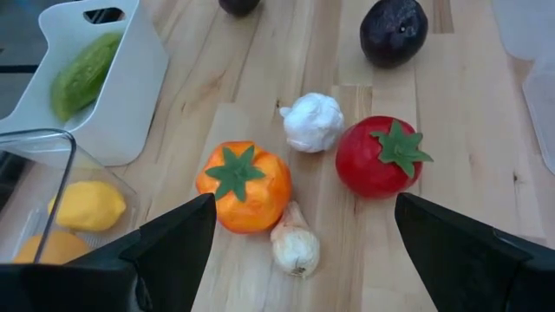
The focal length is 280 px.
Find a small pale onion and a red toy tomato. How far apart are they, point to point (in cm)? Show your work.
Small pale onion: at (295, 244), depth ≈ 21.2 cm
Red toy tomato: at (379, 158), depth ≈ 20.0 cm
Gap across the image ≈ 8.8 cm
Depth gap = 21.2 − 20.0 = 1.2 cm
Distance = √(gap across the image² + depth gap²) = √(8.8² + 1.2²) = 8.9 cm
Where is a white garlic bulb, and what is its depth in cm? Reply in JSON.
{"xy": [312, 121], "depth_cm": 24.8}
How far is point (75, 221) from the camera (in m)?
0.25
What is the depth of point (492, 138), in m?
0.26
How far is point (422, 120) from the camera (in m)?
0.28
